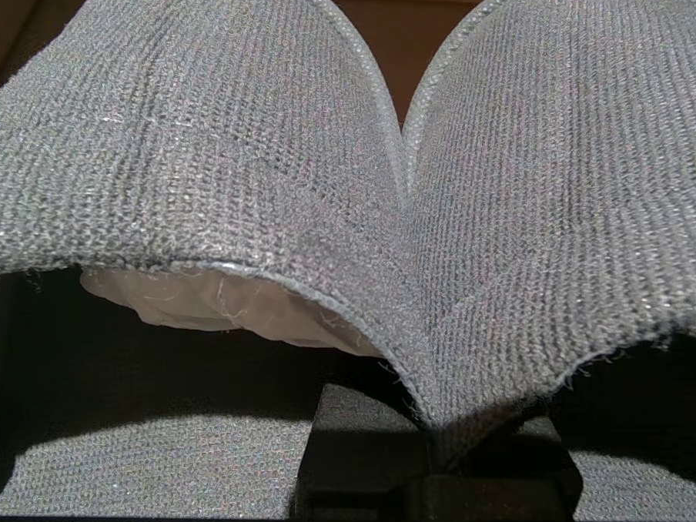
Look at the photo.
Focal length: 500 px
### please estimate depth for the surface at (x=17, y=15)
Use centimeters. Roughly is fine.
97 centimeters

### Can you estimate how far the surface at (x=429, y=6) is from the surface at (x=391, y=10) (centimeters)? Roughly is fine.
8 centimeters

### Tell me the distance from the camera to the surface at (x=396, y=58). Use centimeters. Roughly is fine.
94 centimeters

### Depth to the surface at (x=429, y=6), please. Use centimeters. Roughly is fine.
100 centimeters

### what's the real distance the surface at (x=396, y=58) to the surface at (x=17, y=15)
Use centimeters. Roughly is fine.
74 centimeters

